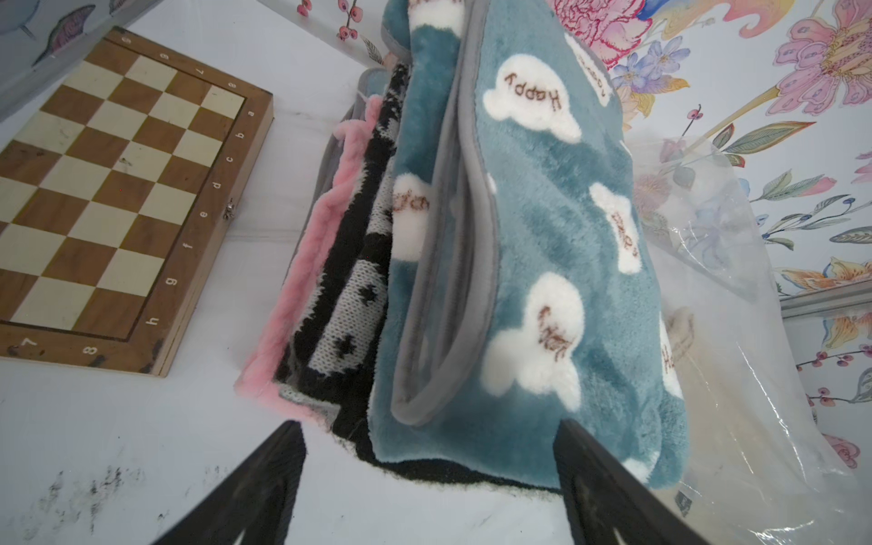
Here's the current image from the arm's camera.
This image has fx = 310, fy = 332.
Relative to the gripper, the black-and-white knit blanket near (x=349, y=302) is on the left.
The chessboard near (x=102, y=198) is located 26.3 centimetres from the end effector's fingertips.
Relative to the end effector, the pink blanket near (x=303, y=265) falls on the left.
Along the tool axis, the black-and-white knit blanket near (x=349, y=302) sits beyond the tool tip by 7.8 centimetres.
